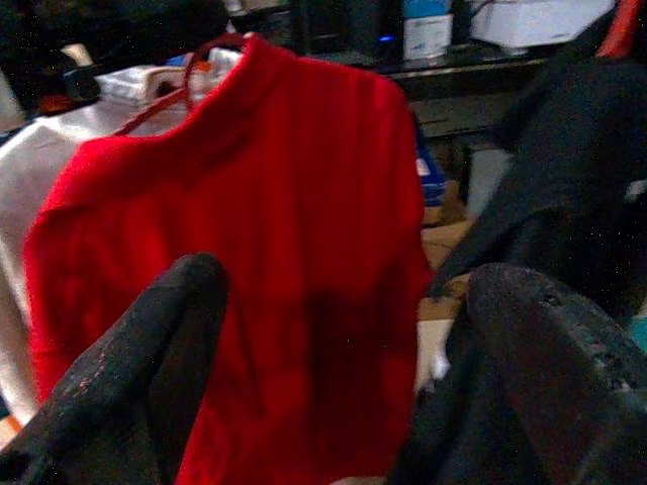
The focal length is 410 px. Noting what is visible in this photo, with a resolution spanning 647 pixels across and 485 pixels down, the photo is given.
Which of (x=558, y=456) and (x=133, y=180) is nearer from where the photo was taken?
(x=558, y=456)

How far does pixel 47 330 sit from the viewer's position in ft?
0.967

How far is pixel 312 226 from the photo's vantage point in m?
0.389

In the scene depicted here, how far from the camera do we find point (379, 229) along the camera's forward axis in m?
0.428

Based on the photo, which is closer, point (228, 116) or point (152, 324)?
point (152, 324)

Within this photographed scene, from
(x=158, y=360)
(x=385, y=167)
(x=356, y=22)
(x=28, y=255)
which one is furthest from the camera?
(x=356, y=22)

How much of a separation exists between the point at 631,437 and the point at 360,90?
1.149 ft

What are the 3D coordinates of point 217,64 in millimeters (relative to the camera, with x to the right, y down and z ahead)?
(-85, -140, 327)

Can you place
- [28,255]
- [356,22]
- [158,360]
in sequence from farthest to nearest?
[356,22], [28,255], [158,360]

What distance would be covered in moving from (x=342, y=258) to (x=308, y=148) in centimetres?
12.0

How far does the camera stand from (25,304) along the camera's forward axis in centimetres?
31.5

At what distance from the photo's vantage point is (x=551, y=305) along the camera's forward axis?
2.93 inches

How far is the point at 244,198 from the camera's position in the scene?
342 millimetres

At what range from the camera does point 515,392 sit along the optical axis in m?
0.085

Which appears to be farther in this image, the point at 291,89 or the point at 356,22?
the point at 356,22

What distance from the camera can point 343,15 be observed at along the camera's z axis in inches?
33.47

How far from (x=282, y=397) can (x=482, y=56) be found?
2.631 ft

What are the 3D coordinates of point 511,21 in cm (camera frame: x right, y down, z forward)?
(38.2, -44.4, 83.7)

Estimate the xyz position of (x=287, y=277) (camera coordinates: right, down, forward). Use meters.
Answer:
(-0.034, 0.036, 0.384)

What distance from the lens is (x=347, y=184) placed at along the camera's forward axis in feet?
1.287

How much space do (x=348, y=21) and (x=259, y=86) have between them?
640 millimetres

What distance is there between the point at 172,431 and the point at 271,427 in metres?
0.416

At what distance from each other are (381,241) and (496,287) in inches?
13.59
